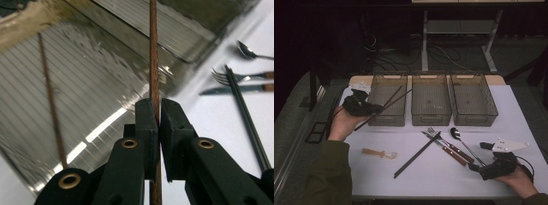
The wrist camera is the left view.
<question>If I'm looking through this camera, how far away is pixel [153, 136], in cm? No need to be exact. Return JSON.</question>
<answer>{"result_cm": 8}</answer>
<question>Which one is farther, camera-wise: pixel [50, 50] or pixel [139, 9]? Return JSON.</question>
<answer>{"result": "pixel [139, 9]"}</answer>
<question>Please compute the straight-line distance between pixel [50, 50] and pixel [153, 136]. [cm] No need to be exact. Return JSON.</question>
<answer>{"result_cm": 27}</answer>
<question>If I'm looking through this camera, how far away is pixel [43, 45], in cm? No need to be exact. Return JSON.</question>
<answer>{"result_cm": 29}</answer>
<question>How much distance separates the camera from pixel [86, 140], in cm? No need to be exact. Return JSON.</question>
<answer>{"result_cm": 23}</answer>
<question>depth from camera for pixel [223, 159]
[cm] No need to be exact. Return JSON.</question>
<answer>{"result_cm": 6}</answer>
